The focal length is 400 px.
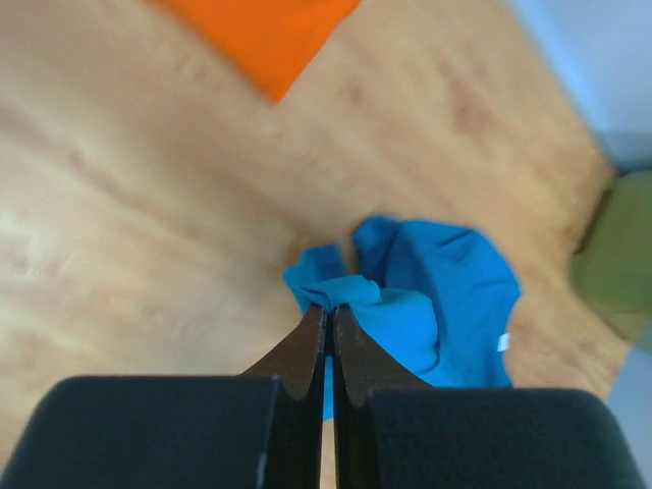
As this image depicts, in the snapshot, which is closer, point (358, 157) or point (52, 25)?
point (52, 25)

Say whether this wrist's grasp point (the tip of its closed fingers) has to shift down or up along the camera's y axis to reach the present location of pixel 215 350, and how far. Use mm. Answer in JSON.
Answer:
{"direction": "down", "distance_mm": 83}

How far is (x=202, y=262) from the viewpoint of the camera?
375mm

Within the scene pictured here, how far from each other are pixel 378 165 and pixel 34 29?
0.324 meters

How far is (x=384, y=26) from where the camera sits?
0.429 m

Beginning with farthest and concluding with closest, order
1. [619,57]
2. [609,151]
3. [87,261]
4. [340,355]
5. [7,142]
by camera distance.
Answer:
[609,151], [619,57], [87,261], [7,142], [340,355]

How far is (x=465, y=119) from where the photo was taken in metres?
0.506

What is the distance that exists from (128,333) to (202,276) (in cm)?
8.0

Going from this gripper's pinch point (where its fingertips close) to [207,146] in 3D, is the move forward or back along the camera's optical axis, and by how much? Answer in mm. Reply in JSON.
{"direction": "forward", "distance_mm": 212}

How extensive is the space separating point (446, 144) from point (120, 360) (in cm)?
43.0

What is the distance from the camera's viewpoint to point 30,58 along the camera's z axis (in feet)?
0.952

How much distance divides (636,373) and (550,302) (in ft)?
1.202

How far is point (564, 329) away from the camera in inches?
27.50

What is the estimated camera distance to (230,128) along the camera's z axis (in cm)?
36.8

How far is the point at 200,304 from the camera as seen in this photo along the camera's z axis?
0.381m

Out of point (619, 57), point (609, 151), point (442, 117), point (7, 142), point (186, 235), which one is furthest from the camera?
point (609, 151)

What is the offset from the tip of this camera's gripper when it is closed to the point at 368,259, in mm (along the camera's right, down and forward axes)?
(40, -7, 289)

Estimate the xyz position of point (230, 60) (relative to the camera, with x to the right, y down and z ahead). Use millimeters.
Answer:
(-87, -159, 335)

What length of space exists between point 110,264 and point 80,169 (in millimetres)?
81

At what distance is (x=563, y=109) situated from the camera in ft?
1.967

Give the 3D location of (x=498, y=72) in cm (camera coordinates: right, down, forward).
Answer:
(21.9, -23.1, 52.2)

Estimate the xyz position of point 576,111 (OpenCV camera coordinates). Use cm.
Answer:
(38.0, -21.3, 61.5)

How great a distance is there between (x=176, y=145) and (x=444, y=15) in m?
0.346

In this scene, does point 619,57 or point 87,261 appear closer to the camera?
point 87,261

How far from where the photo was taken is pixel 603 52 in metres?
0.535

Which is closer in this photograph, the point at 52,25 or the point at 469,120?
the point at 52,25

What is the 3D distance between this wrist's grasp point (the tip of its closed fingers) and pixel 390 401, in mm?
117
